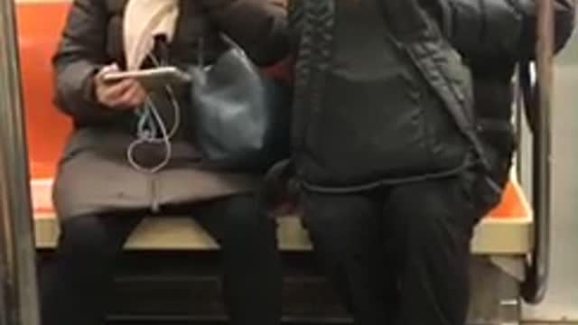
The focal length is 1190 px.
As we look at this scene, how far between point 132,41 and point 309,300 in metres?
0.72

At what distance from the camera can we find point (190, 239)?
242cm

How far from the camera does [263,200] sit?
93.7 inches

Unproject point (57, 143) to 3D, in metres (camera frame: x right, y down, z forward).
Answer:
(-0.56, -0.04, 2.85)

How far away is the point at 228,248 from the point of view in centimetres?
236

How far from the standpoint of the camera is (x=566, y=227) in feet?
10.3

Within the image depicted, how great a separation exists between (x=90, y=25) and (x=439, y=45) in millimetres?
776

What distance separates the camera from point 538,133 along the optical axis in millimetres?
2262

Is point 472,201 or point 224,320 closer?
point 472,201

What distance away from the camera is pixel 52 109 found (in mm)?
2854

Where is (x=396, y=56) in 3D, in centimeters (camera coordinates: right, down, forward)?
(21, -20, 226)

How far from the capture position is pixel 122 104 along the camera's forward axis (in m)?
2.42

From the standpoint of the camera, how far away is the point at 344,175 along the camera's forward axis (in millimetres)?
2270

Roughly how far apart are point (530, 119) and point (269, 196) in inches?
21.4

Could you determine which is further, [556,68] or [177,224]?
[556,68]

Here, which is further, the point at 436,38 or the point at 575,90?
the point at 575,90

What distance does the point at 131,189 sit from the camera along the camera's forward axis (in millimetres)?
2379

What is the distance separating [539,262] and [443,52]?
46 centimetres

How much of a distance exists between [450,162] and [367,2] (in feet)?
1.15

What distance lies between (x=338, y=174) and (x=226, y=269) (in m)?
0.31

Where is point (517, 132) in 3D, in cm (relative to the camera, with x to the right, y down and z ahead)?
(51, -7, 265)
